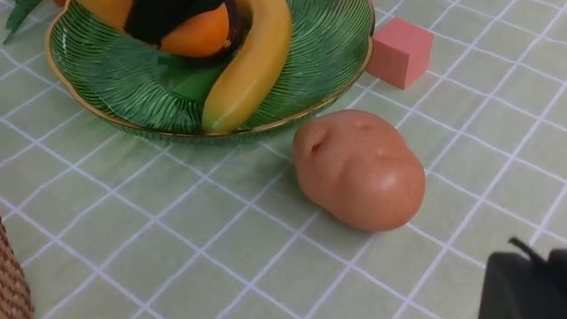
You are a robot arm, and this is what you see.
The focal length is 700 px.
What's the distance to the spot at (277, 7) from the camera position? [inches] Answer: 21 inches
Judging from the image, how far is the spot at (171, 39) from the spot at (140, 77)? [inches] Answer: 3 inches
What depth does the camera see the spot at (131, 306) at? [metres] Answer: 0.40 metres
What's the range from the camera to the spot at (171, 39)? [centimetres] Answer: 46 centimetres
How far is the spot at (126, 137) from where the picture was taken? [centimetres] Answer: 50 centimetres
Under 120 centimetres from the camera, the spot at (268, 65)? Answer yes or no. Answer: yes
